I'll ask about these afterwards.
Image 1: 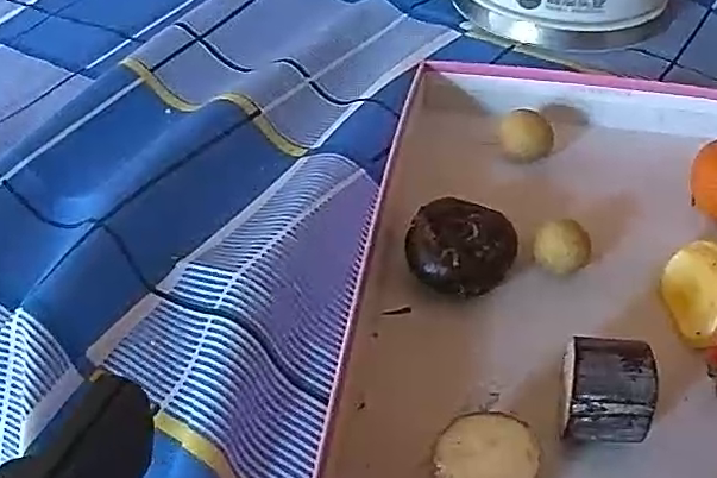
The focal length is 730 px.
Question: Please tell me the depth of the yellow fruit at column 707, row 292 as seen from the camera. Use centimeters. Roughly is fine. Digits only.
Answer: 27

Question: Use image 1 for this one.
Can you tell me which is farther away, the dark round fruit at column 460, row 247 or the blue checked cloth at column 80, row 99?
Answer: blue checked cloth

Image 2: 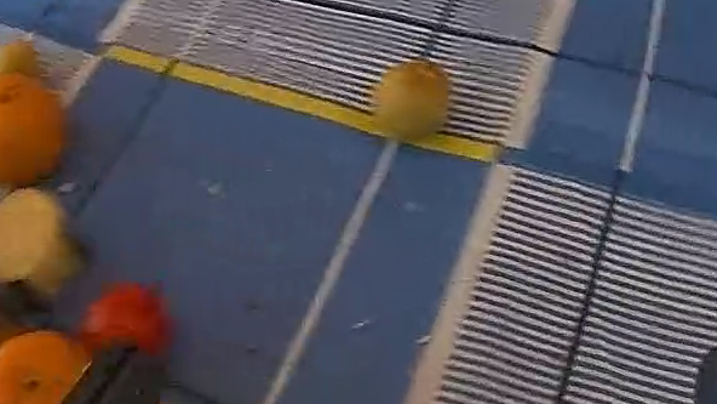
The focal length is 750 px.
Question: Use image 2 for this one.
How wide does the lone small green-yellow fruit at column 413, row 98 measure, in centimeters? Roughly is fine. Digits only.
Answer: 3

